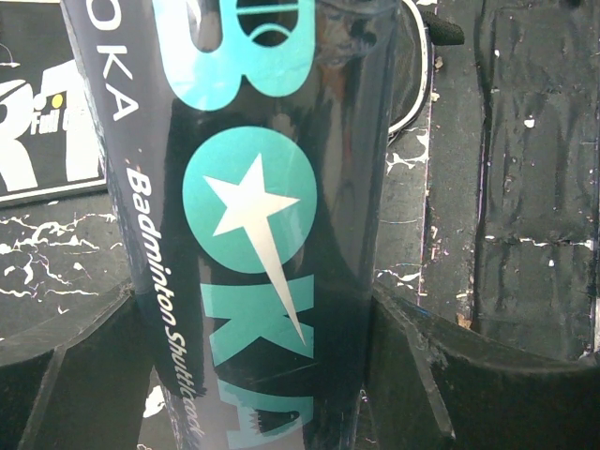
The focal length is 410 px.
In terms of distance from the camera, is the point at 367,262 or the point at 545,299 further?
the point at 545,299

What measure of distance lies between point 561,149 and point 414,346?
0.238m

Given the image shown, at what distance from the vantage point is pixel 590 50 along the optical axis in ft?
0.898

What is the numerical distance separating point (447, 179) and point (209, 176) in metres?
0.247

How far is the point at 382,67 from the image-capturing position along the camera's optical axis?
73 millimetres

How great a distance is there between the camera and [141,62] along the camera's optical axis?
0.204ft

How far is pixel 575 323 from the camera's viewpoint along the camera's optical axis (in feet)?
0.842

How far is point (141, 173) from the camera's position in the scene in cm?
7.2

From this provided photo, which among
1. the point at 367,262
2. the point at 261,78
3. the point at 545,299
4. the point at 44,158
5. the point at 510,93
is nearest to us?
the point at 261,78

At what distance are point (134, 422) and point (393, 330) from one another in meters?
0.080

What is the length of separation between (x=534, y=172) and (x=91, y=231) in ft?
1.052

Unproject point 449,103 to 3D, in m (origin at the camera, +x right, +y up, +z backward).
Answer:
(0.104, 0.085, -0.295)

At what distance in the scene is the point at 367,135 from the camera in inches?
3.06

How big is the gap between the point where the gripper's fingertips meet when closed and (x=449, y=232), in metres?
0.178

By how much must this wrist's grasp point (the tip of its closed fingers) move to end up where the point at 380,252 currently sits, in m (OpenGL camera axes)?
(0.069, 0.001, -0.128)

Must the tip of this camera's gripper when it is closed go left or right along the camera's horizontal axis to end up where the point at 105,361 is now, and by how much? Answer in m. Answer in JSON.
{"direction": "left", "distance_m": 0.031}

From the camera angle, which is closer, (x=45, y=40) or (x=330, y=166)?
(x=330, y=166)

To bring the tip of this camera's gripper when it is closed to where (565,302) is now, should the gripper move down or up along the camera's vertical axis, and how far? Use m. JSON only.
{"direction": "down", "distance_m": 0.028}

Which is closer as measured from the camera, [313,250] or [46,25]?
[313,250]

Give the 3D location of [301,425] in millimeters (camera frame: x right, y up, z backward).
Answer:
(0, -54, -109)

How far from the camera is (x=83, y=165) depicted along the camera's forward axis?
0.989ft

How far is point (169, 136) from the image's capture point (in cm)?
6.7

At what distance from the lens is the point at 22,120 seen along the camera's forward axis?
1.047 ft

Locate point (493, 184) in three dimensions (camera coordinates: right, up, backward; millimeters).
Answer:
(126, 27, -278)

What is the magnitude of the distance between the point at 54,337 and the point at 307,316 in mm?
53

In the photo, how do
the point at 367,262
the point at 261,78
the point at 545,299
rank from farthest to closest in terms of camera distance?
the point at 545,299, the point at 367,262, the point at 261,78

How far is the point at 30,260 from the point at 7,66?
0.172 meters
